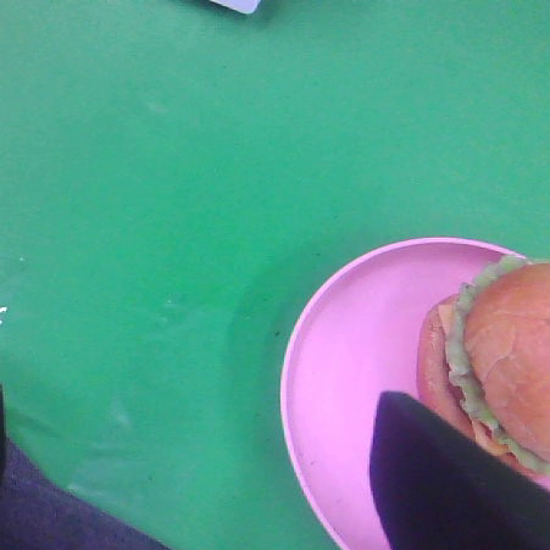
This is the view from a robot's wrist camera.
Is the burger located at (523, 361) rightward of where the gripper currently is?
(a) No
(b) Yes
b
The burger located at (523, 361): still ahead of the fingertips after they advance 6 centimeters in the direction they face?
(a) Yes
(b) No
a
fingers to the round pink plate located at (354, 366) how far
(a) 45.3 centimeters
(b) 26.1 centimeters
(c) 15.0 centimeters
b
